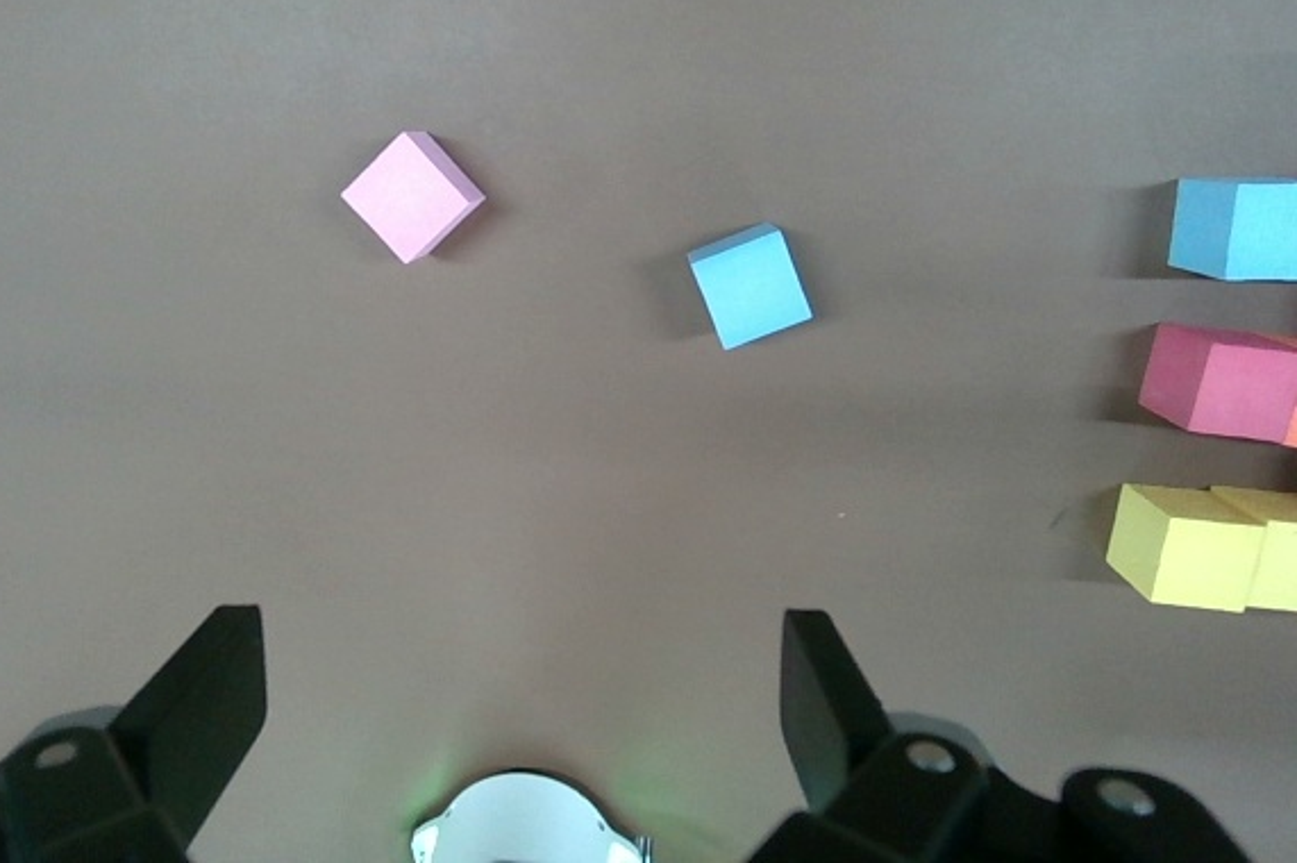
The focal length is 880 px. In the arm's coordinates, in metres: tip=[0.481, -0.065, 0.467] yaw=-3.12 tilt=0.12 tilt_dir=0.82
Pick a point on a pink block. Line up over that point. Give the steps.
Pink block: pixel (412, 194)
Going straight down, the gripper lands at: (617, 300)
Gap right in the image ≈ -0.128 m
Gap up in the image ≈ 0.079 m
Image right, in the arm's axes = (cos(yaw), sin(yaw)) = (cos(-3.12), sin(-3.12)) = (-1.000, -0.022)
Image up, in the arm's axes = (-sin(yaw), cos(yaw)) = (0.022, -1.000)
Move = gap right × image right + gap up × image up = -0.128 × (-1.000, -0.022) + 0.079 × (0.022, -1.000) = (0.130, -0.076) m
New position = tip + move = (0.481, -0.065) + (0.130, -0.076) = (0.611, -0.141) m
Length of the move = √(0.130² + (-0.076)²) = 0.151 m
Lined up to begin with (within 0.02 m)? 0.151 ≥ 0.02, so no
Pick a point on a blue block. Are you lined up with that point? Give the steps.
Blue block: pixel (743, 273)
Going straight down, the gripper lands at: (617, 300)
Gap right in the image ≈ 0.083 m
Gap up in the image ≈ 0.025 m
Image right, in the arm's axes = (cos(yaw), sin(yaw)) = (cos(-3.12), sin(-3.12)) = (-1.000, -0.022)
Image up, in the arm's axes = (-sin(yaw), cos(yaw)) = (0.022, -1.000)
Move = gap right × image right + gap up × image up = 0.083 × (-1.000, -0.022) + 0.025 × (0.022, -1.000) = (-0.082, -0.027) m
New position = tip + move = (0.481, -0.065) + (-0.082, -0.027) = (0.399, -0.092) m
Length of the move = √((-0.082)² + (-0.027)²) = 0.086 m
Lined up (within 0.02 m)? 0.086 ≥ 0.02, so no
